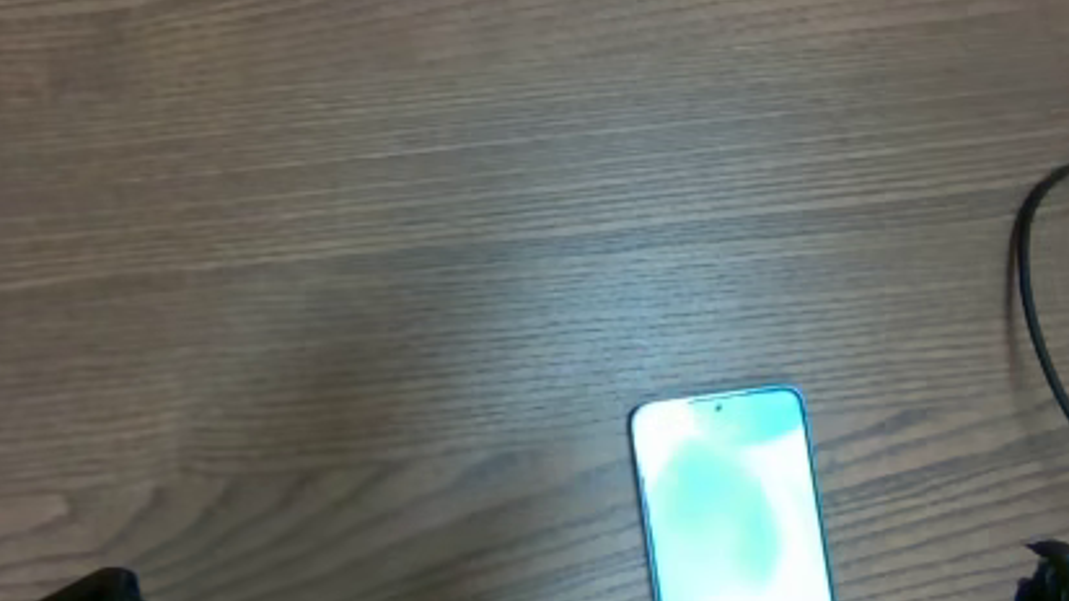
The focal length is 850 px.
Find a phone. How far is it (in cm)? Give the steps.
Pixel: (723, 444)
Edges: (656, 597), (828, 572)
Size in pixels = √((828 - 656)² + (597 - 572)²) = 174 px
Real size ≈ 7.3 cm
Depth = focal length · real size / size in pixels = 850 · 7.3 / 174 = 35.7 cm
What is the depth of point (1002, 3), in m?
0.397
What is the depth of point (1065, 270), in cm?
38.5
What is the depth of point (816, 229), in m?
0.380
